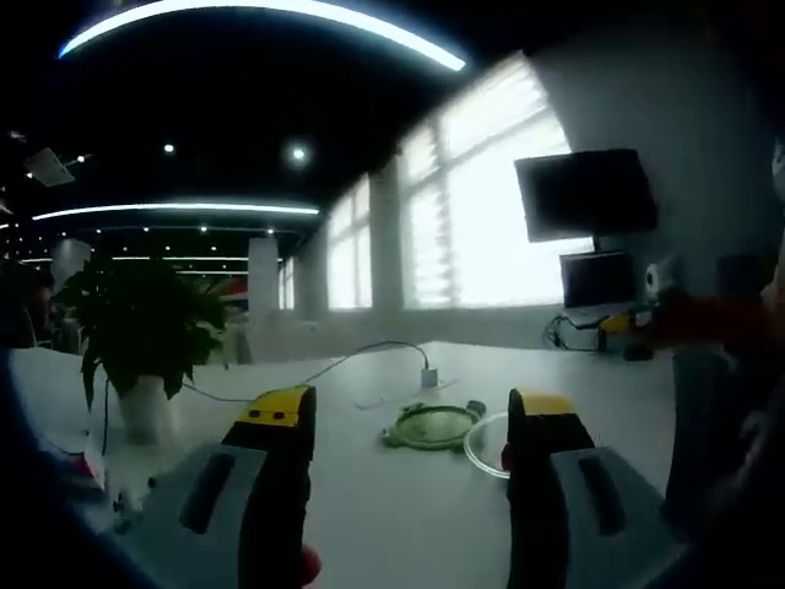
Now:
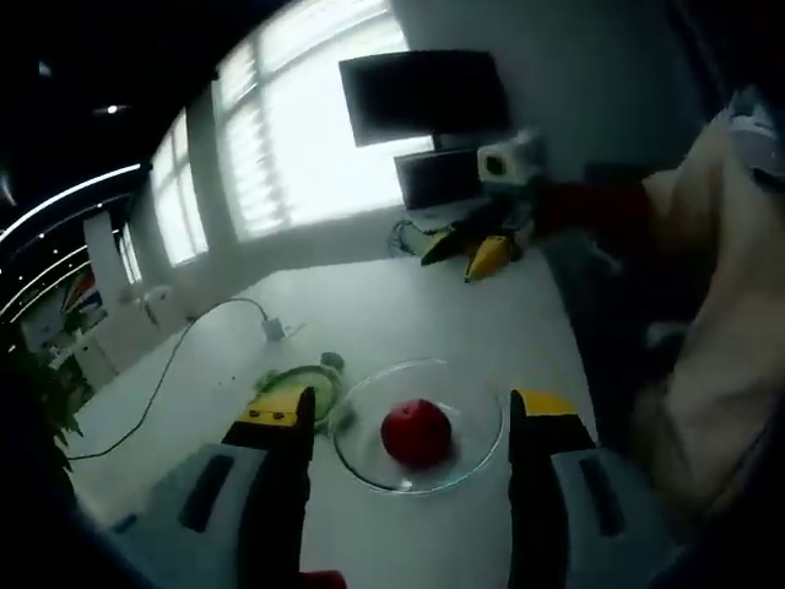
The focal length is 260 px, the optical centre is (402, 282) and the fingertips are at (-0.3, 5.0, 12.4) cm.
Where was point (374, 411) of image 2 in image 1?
[498, 441]
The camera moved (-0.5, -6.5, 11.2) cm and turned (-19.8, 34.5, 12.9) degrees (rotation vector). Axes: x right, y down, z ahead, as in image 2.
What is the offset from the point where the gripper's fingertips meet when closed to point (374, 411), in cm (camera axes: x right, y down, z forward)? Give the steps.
Same point in image 1: (498, 441)
Lens distortion: too large to triangulate
Estimated depth: about 30.2 cm
Right of the camera: about -3.6 cm
Down from the camera: about 16.5 cm
From the fingertips = (right, down, depth) - fingertips = (-3.6, 16.5, 30.2) - (-0.3, 5.0, 12.4) = (-3.3, 11.5, 17.8) cm
Between the fingers? no
